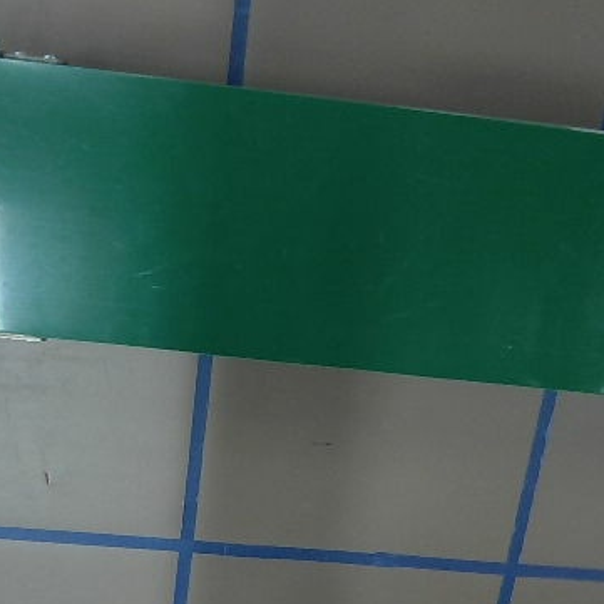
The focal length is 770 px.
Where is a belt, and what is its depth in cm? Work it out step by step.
Pixel: (313, 211)
Endpoints: (267, 359), (294, 96)
Span in pixels = sqrt((294 - 267)^2 + (359 - 96)^2) = 264 px
Physical span: about 14.6 cm
Depth = focal length * physical span / span in pixels = 770 * 14.6 / 264 = 42.6 cm
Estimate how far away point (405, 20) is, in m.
0.474
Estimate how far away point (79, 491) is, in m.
0.548
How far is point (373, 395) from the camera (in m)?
0.534
